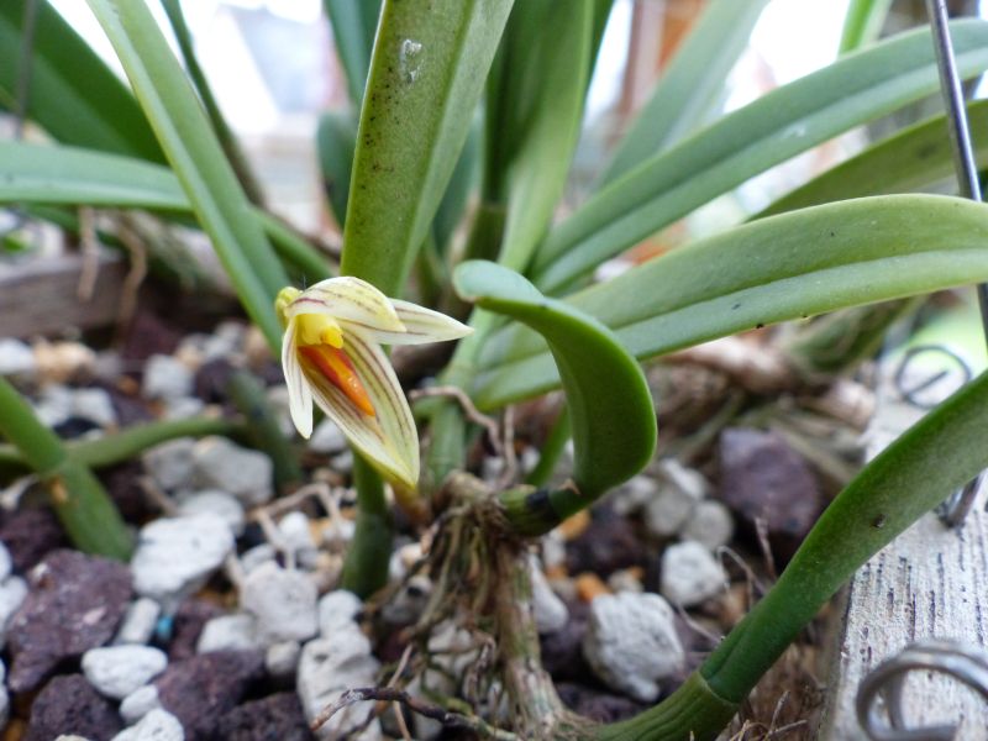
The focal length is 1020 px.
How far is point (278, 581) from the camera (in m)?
0.162
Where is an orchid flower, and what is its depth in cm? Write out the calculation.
Pixel: (356, 366)
Edge pixels: (324, 282), (410, 487)
Span in the image = √((410 - 324)² + (487 - 282)²) = 222 px
Real span ≈ 2.8 cm
Distance from the camera = focal length · real span / span in the image = 1020 · 2.8 / 222 = 12.9 cm
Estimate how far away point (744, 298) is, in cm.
12.0
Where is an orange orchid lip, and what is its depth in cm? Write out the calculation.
Pixel: (340, 373)
Edge pixels: (311, 345), (376, 415)
Span in the image = √((376 - 311)² + (415 - 345)²) = 96 px
Real span ≈ 1.2 cm
Distance from the camera = focal length · real span / span in the image = 1020 · 1.2 / 96 = 12.8 cm
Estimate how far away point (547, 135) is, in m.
0.173
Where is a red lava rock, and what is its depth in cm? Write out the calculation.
Pixel: (66, 613)
Edge pixels: (9, 681), (110, 561)
Span in the image = √((110 - 9)² + (681 - 561)²) = 157 px
Real span ≈ 2.4 cm
Distance from the camera = focal length · real span / span in the image = 1020 · 2.4 / 157 = 15.6 cm
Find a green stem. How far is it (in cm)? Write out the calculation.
Pixel: (368, 534)
Edge pixels: (366, 597), (371, 466)
Span in the image = √((371 - 366)² + (597 - 466)²) = 131 px
Real span ≈ 2.1 cm
Distance from the camera = focal length · real span / span in the image = 1020 · 2.1 / 131 = 16.4 cm
